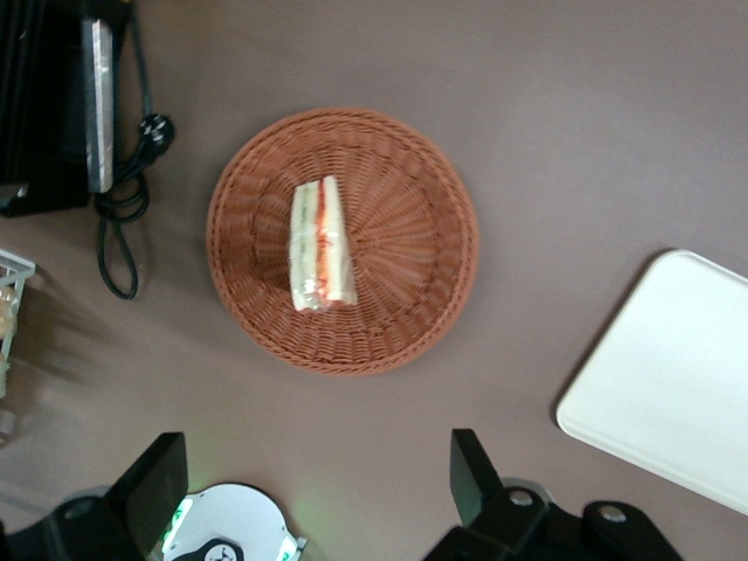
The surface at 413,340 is 0.049 m above the table.
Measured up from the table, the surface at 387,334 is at 0.026 m.
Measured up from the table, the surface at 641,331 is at 0.000 m.
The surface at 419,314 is 0.028 m above the table.
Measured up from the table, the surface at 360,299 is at 0.016 m.
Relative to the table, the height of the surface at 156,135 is 0.031 m.
